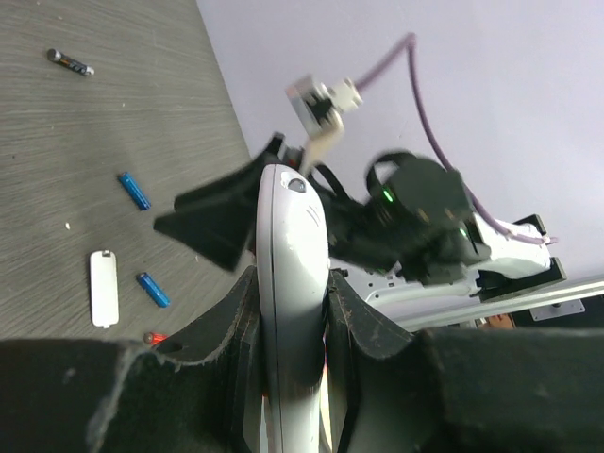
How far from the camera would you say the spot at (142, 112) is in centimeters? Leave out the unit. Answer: 43.0
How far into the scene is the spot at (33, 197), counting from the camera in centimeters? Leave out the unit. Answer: 26.7
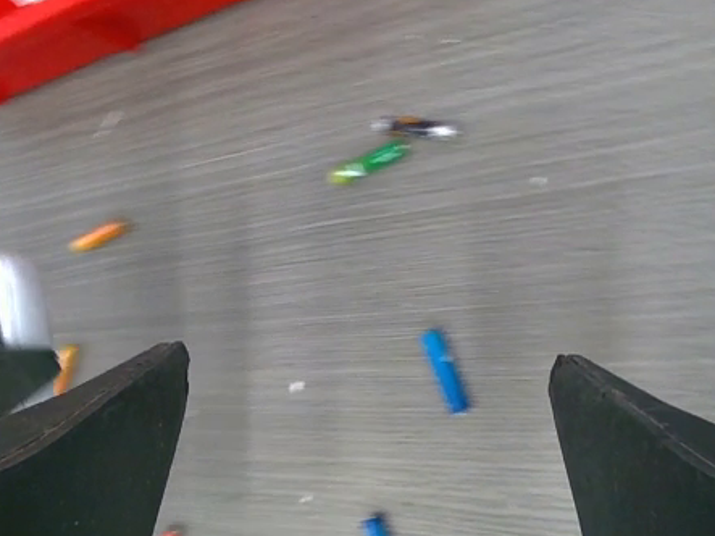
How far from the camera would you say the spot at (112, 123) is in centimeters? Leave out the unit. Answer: 45.0
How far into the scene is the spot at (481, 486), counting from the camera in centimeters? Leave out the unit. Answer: 30.3
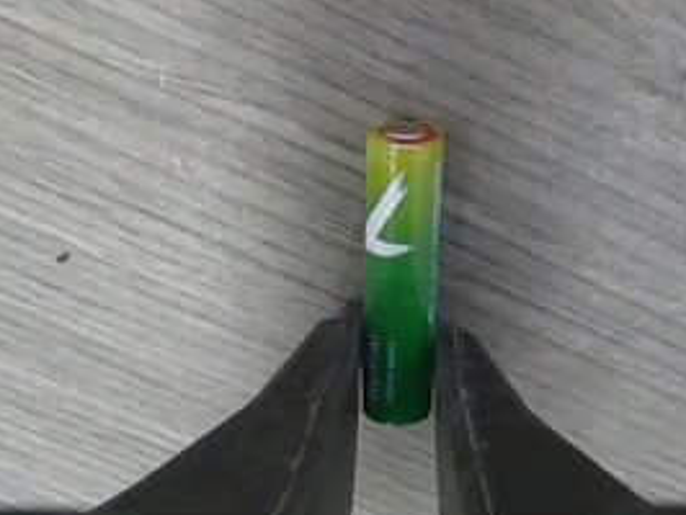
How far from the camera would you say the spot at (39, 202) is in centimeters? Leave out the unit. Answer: 14.7
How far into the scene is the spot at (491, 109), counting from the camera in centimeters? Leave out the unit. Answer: 13.6
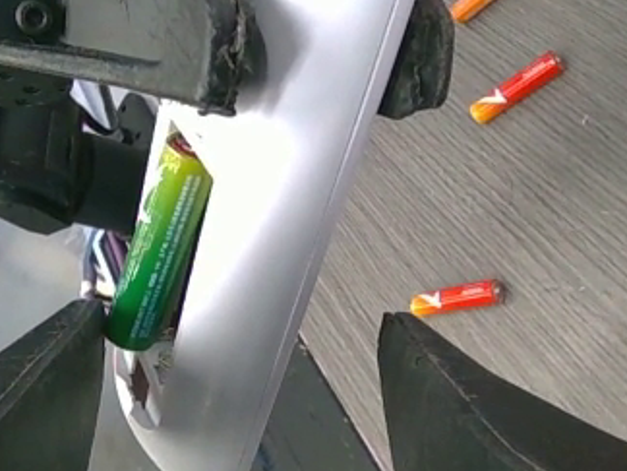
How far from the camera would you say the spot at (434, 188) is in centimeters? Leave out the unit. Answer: 36.5
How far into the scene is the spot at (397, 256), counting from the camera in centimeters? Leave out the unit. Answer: 37.4
